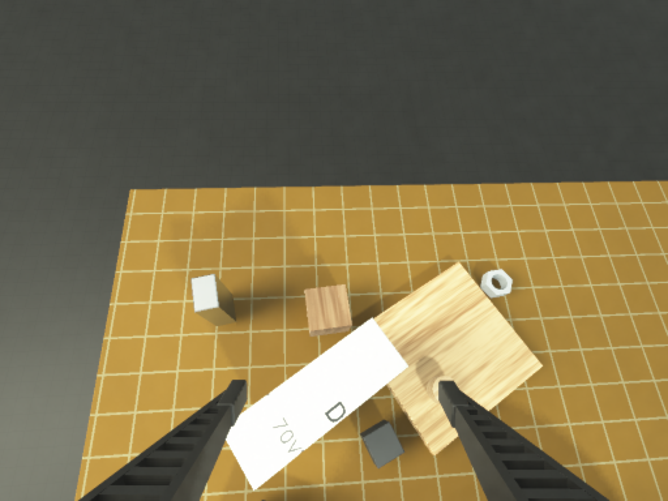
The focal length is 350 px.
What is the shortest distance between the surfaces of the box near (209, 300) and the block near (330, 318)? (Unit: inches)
Approximately 2.8 inches.
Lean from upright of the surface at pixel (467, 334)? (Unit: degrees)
Approximately 90 degrees.
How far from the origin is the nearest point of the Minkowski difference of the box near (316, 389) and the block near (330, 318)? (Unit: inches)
Approximately 0.5 inches.
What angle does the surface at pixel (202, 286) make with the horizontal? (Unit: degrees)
Approximately 0 degrees.
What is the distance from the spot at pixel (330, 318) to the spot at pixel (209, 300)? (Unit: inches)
Approximately 4.1 inches.
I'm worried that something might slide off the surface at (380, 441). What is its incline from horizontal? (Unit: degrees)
Approximately 0 degrees.
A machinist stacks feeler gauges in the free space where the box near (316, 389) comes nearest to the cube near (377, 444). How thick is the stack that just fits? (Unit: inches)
Approximately 1.3 inches.
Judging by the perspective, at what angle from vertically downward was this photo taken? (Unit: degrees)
Approximately 22 degrees.
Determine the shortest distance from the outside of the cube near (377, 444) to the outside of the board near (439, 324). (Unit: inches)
Approximately 0.8 inches.
